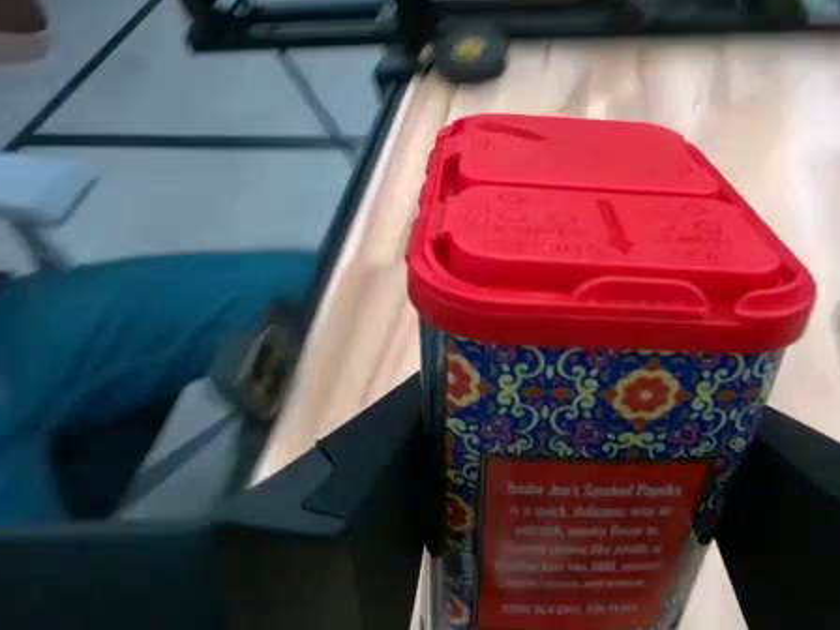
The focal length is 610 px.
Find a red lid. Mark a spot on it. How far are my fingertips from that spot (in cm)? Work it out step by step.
Where the fingertips would meet: at (570, 400), depth ≈ 10.9 cm
Red lid: at (591, 244), depth ≈ 6.9 cm
Ahead = object depth − fingertip depth = 6.9 − 10.9 = -4.0 cm
Right of the fingertips ≈ -0.1 cm
Down from the fingertips ≈ -2.4 cm
Distance = √(ahead² + right² + down²) = √((-4.0)² + (-0.1)² + (-2.4)²) = 4.7 cm
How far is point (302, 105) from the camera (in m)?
2.13
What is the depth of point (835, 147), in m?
0.50
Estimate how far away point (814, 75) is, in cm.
56.0
